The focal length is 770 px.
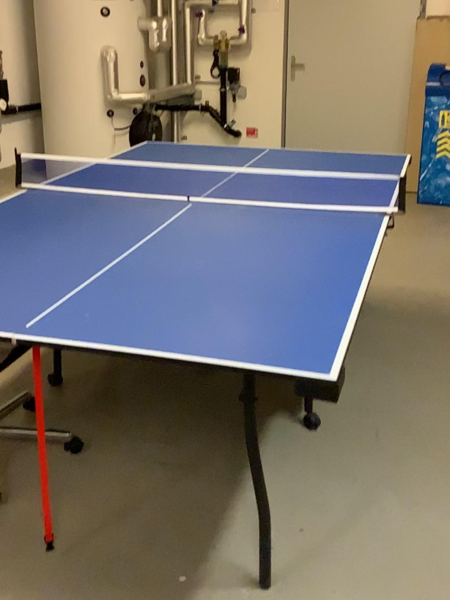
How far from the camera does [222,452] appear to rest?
8.98ft

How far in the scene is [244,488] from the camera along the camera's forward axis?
2538 millimetres

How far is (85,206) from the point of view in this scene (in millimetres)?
2885

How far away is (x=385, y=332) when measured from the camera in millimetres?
3660

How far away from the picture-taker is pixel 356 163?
11.2 ft

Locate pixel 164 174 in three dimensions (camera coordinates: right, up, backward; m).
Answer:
(-0.24, 0.51, -3.07)

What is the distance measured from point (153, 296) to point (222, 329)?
271mm

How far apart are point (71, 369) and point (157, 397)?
17.9 inches

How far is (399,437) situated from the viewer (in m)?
2.82

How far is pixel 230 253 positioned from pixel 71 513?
930 mm

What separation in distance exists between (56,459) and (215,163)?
1277mm

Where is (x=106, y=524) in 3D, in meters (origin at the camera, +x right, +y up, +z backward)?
(-0.35, -0.67, -2.35)

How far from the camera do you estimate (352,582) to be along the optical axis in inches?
84.2

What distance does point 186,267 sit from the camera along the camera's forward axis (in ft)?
7.32

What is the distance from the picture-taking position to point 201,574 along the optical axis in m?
2.16

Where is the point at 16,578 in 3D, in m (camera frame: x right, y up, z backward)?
(-0.57, -0.75, -2.14)

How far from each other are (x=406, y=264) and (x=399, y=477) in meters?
2.24
